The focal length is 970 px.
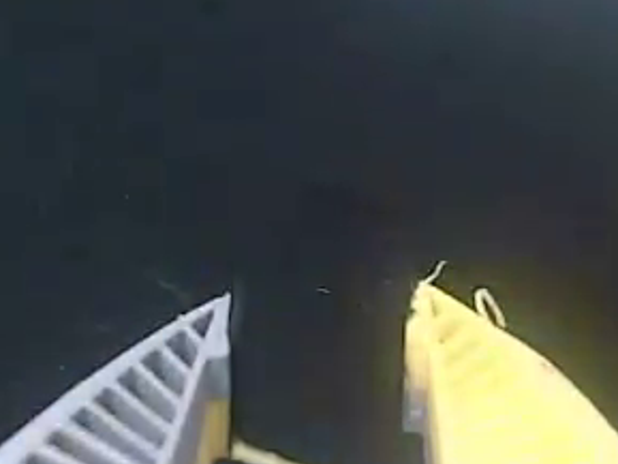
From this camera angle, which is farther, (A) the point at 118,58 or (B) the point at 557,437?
(A) the point at 118,58

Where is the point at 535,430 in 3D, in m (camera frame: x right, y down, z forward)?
(0.025, 0.022, 0.111)

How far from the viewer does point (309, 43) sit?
1.639 ft

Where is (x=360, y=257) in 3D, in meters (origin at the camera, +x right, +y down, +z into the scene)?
(0.020, 0.010, 0.379)

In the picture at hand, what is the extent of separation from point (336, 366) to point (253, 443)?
4.2 cm

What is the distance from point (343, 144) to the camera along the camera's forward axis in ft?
1.425

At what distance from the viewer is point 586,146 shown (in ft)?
1.448

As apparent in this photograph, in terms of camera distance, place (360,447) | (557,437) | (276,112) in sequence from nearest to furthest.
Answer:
(557,437)
(360,447)
(276,112)

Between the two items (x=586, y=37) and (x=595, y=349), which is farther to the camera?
(x=586, y=37)

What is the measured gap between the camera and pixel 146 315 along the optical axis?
13.86 inches

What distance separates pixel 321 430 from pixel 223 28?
25.9cm

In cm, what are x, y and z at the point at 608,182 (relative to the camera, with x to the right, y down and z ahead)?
(13.1, -2.1, 42.2)

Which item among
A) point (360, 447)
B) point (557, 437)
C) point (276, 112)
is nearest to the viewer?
point (557, 437)

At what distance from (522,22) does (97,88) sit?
0.769 feet

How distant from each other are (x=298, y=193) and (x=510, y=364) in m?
0.287

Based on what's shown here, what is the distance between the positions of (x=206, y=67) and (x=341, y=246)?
0.470 feet

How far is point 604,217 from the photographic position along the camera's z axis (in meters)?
0.405

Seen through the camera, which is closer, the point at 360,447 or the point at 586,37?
the point at 360,447

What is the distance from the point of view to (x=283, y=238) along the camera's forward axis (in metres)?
0.386

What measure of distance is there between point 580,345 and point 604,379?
1.6cm

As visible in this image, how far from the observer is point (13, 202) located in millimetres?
395

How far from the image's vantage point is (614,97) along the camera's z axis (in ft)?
1.560

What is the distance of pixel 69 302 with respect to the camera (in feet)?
1.165
